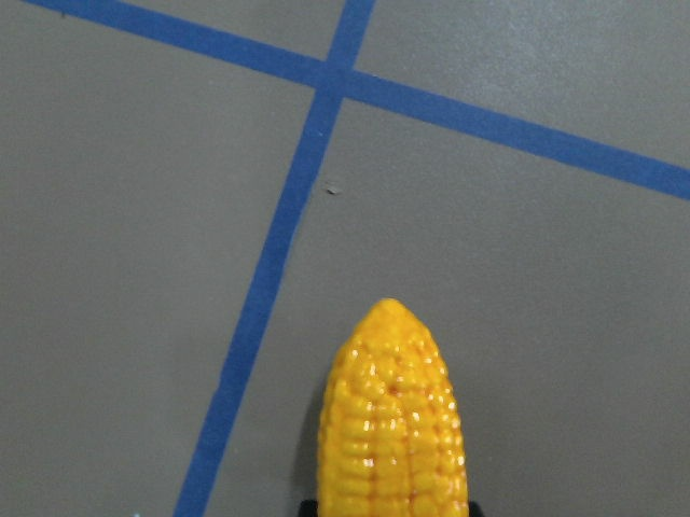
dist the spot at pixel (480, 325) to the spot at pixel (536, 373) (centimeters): 2.4
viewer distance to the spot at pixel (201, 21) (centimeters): 17.8
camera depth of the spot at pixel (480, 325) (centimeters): 16.9
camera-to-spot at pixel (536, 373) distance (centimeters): 16.7
